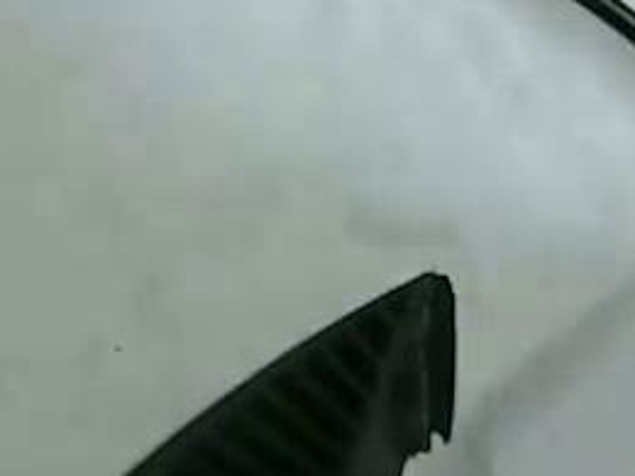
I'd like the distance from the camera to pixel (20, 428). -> About 15.9 centimeters
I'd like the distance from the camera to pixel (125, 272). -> About 15.3 centimeters
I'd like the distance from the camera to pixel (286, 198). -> About 14.7 centimeters
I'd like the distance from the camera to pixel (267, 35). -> About 14.5 centimeters
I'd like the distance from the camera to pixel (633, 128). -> About 13.6 centimeters
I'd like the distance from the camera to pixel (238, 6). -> About 14.6 centimeters
